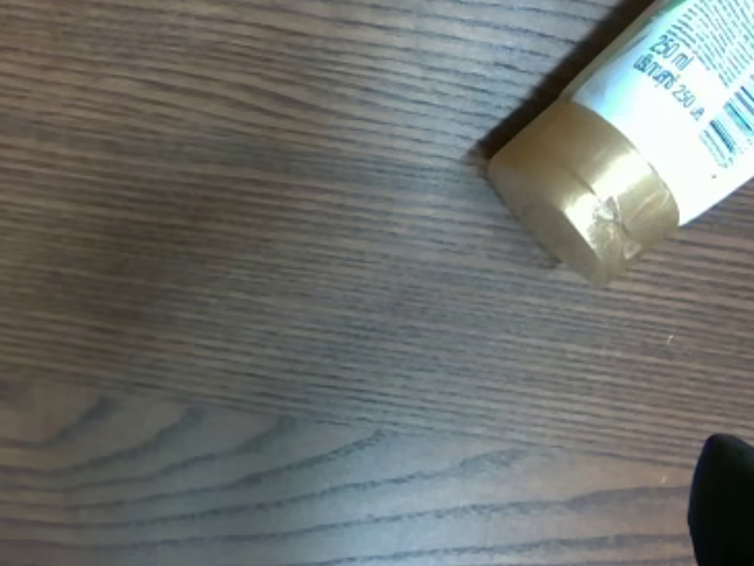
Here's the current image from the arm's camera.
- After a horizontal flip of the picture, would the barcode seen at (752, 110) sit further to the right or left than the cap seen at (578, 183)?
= left
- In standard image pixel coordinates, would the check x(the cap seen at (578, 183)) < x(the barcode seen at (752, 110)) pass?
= yes
